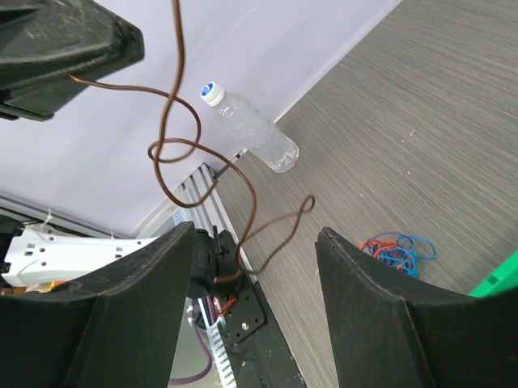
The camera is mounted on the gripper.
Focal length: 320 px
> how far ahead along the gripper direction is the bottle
0.321 m
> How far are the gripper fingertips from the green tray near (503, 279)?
0.251 m
